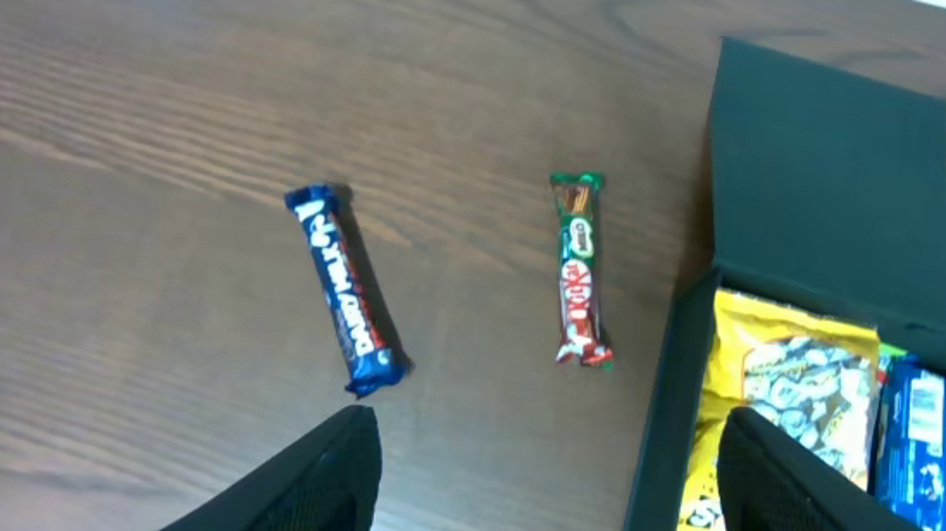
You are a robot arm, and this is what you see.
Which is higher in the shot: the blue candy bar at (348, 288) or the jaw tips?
the blue candy bar at (348, 288)
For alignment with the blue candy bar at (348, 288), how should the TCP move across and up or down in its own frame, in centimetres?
left 12.2 centimetres, down 10.9 centimetres
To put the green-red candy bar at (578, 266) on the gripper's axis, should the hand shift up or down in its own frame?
down
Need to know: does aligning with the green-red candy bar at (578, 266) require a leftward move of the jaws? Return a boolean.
false
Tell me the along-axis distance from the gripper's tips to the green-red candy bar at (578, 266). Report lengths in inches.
9.9 inches
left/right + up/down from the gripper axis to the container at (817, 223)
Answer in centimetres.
right 17.8 centimetres, down 7.9 centimetres
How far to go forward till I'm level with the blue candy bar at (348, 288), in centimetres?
22.7 centimetres
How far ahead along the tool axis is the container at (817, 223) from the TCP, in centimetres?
26.1 centimetres
